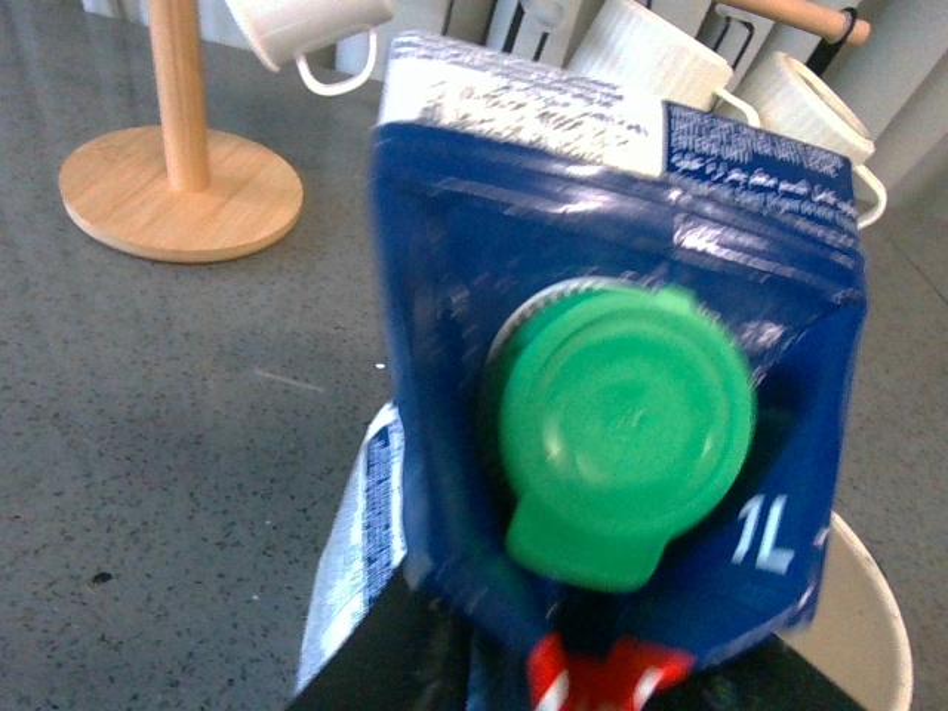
Input: Placing a thin print of this photo face down on a lightbox and looking down through the paper, which side would the cup at column 285, row 30 appear on: left or right?
Output: Right.
Input: To get the cup at column 285, row 30 out of the picture by the shortest sideways route, do I slide it left or right?
Output: Left.
Input: Which vertical rule-of-thirds line is the wooden mug tree at column 175, row 191 nearer to: right or left?
Output: Left.
